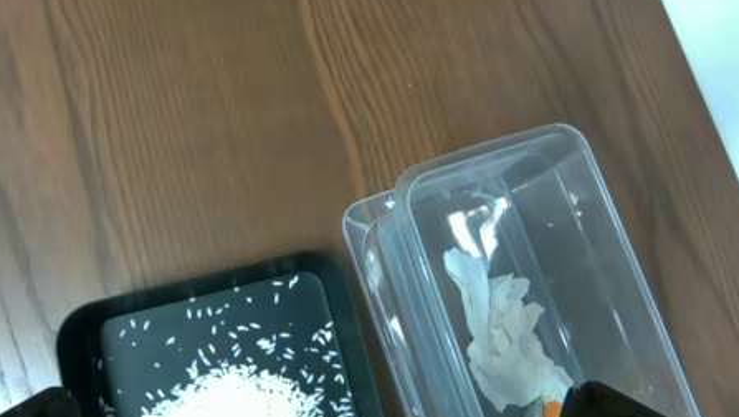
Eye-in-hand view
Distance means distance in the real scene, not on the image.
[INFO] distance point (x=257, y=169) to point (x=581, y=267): 24.6 cm.
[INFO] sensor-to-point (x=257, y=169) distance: 40.7 cm.
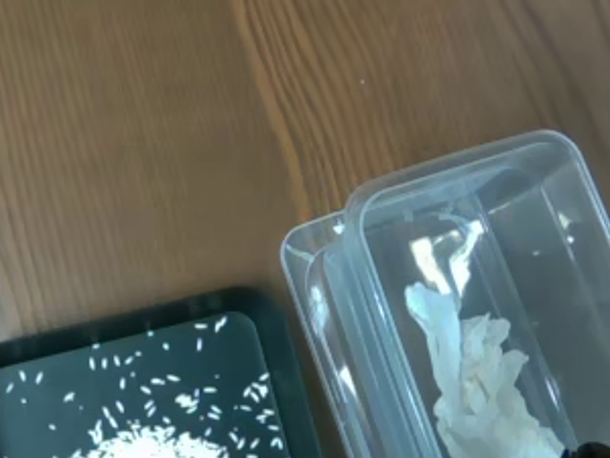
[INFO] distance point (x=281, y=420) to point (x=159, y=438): 7.2 cm.
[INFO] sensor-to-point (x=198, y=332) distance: 38.9 cm.
